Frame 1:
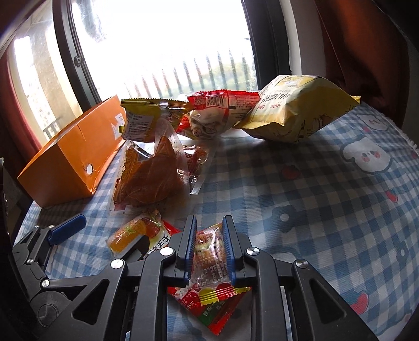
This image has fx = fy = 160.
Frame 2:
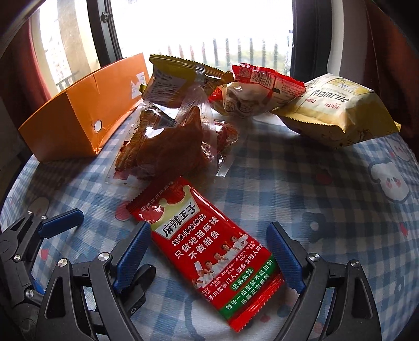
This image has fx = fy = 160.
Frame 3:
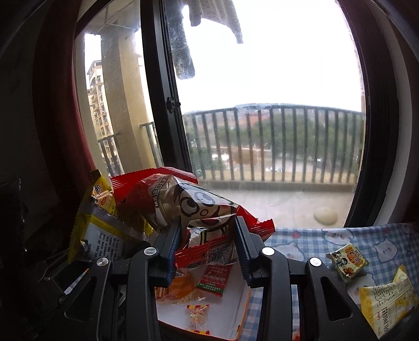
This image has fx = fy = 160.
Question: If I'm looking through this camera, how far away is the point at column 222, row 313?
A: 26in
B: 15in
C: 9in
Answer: C

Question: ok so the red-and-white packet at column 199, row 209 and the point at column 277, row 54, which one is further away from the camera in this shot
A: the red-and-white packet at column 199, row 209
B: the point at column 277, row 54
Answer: B

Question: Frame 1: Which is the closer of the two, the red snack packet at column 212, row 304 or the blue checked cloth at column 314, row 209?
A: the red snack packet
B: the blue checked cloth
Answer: A

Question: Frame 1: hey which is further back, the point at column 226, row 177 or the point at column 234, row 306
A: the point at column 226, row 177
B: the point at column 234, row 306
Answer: A

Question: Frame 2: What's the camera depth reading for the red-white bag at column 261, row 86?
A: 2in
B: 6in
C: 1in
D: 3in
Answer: B

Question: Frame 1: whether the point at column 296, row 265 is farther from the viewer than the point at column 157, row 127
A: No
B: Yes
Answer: A

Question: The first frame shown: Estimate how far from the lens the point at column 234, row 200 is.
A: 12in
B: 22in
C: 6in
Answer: C

